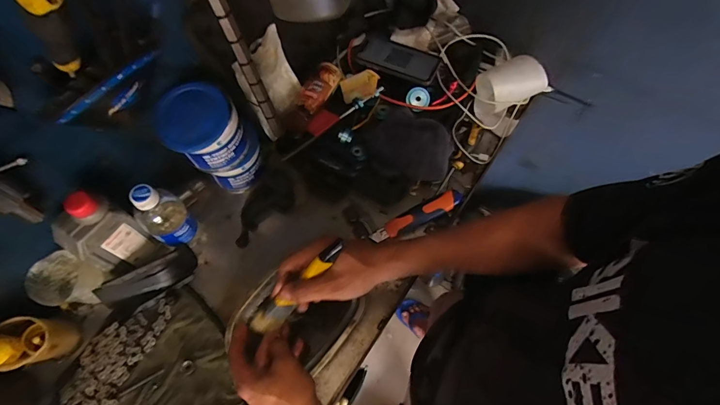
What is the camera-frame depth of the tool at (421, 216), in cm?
63.6
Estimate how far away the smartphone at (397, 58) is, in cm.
69.2
